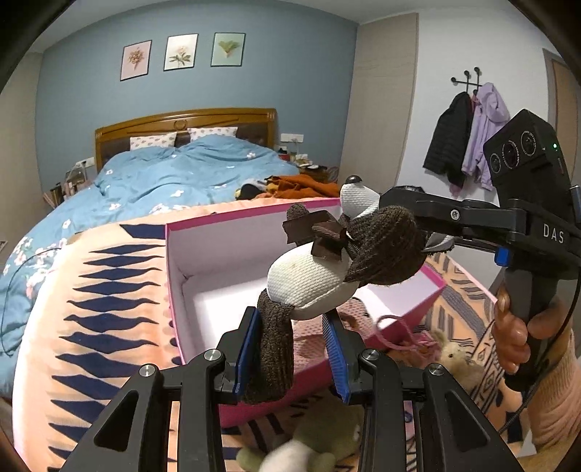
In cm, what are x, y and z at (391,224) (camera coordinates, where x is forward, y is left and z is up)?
(8.9, -4.2, 1.4)

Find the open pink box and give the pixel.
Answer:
[174, 276]

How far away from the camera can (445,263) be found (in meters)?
0.434

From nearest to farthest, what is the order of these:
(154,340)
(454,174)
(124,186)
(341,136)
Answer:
(154,340), (124,186), (454,174), (341,136)

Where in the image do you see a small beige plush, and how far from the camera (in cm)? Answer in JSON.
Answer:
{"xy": [458, 359], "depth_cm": 21.6}

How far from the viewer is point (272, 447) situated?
0.159 m

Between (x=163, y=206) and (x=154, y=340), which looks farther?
(x=163, y=206)

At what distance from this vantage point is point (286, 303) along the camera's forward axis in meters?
0.106

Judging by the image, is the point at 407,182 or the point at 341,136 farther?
the point at 341,136

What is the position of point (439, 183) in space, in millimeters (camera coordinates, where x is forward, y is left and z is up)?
(1306, -1070, 533)

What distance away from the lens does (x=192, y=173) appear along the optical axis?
1123 millimetres

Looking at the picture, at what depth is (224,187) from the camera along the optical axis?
97.2cm

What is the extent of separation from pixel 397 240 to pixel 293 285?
5.2 cm

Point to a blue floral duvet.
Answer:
(174, 182)

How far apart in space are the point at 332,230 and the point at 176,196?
0.819 meters

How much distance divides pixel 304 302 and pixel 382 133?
208.6cm

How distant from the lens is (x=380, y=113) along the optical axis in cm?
161.0

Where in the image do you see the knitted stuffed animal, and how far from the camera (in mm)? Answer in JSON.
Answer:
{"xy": [312, 280], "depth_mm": 102}

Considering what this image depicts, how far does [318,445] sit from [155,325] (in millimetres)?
241

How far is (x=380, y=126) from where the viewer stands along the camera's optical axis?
1658 millimetres

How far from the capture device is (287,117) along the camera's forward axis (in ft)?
6.121

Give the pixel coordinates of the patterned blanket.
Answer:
(94,312)
